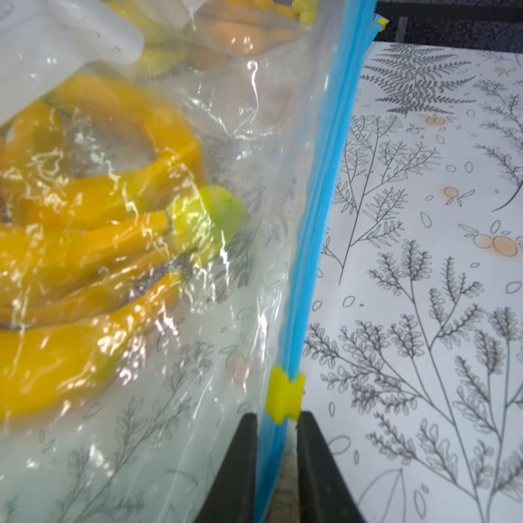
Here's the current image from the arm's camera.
Report the distance the zip-top bag at (248,294) lies ahead of the fingertips along the gripper's heading. A rough figure will do. Use a full sentence.
Answer:
Along the tool axis, the zip-top bag at (248,294) sits beyond the tool tip by 60 millimeters.
How do I reposition the tool tip sideways and up or down so it's aimed at the zip-top bag at (248,294)? A rough figure will do. Use a full sentence.
Answer:
For a straight-on approach to the zip-top bag at (248,294), shift the end effector 12 millimeters left and 8 millimeters up.
